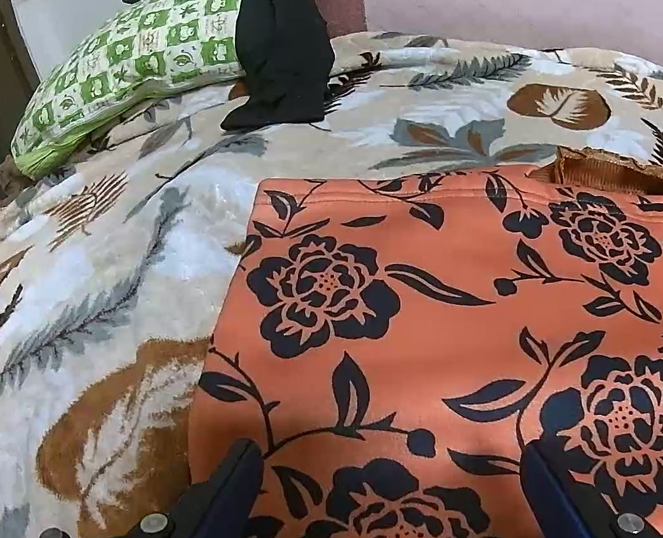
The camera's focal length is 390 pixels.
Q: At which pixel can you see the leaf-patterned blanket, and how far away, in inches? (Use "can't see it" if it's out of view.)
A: x=92, y=298, 10.5 inches
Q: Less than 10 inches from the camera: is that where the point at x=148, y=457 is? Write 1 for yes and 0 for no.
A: 1
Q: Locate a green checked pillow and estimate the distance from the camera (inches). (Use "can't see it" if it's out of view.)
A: x=136, y=64, 17.0 inches
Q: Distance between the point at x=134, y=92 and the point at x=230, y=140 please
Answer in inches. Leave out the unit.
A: 8.3
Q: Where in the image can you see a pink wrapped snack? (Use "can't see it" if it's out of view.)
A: can't see it
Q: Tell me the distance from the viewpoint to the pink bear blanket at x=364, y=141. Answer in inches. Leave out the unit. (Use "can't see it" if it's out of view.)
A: can't see it
